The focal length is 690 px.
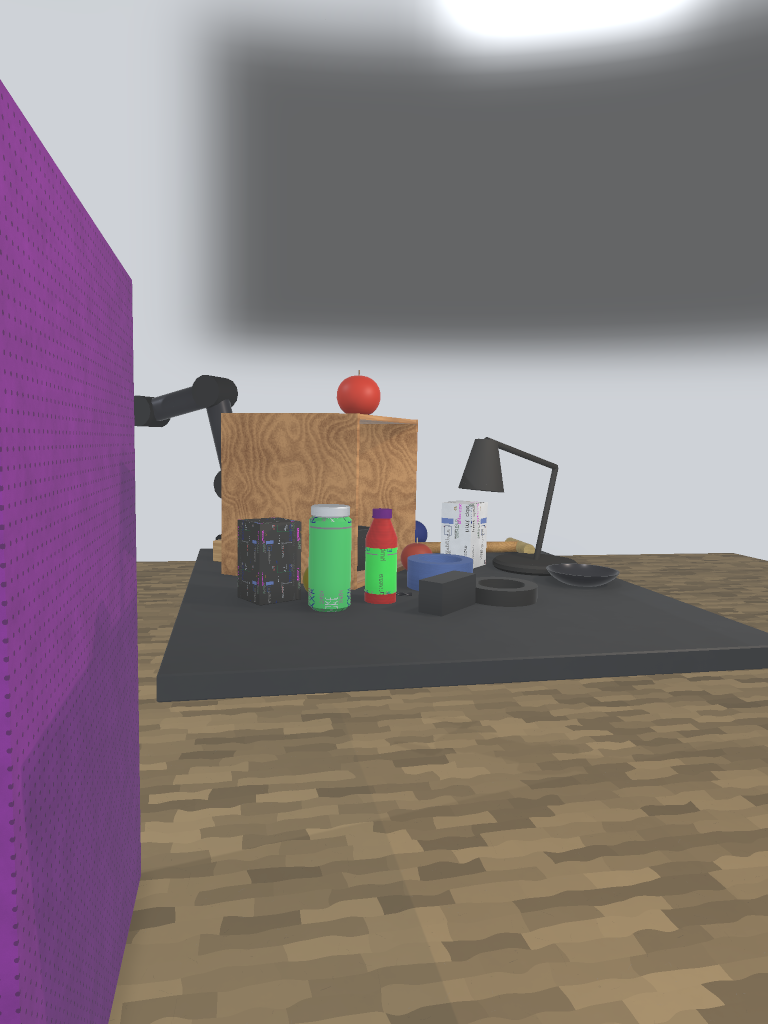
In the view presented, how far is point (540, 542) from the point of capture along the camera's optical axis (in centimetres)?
137.2

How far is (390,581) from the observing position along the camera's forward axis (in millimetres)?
1042

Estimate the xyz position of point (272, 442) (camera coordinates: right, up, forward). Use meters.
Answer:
(-0.192, 0.119, 1.181)

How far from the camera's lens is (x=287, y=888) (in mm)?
1555

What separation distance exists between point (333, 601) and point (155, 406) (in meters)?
0.782

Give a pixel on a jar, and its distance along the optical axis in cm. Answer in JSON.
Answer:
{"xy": [329, 557], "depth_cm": 97.2}

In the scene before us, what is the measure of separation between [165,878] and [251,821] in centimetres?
28.8

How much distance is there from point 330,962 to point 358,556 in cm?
80.1

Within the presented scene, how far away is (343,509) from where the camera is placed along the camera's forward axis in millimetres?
975

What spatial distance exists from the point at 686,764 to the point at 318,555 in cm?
179.3

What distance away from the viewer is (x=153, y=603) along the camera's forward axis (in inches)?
165.82

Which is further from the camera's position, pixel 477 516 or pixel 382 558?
pixel 477 516

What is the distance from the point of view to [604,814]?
1897 millimetres

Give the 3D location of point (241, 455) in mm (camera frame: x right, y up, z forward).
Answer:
(-251, 99, 1210)

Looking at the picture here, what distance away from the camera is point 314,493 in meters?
1.155

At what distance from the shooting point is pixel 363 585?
1169 millimetres

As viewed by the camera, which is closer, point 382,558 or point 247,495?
point 382,558

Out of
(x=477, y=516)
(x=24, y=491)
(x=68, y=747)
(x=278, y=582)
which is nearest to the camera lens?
(x=24, y=491)

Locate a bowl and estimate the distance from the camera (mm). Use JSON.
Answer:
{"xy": [582, 571], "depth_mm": 1277}
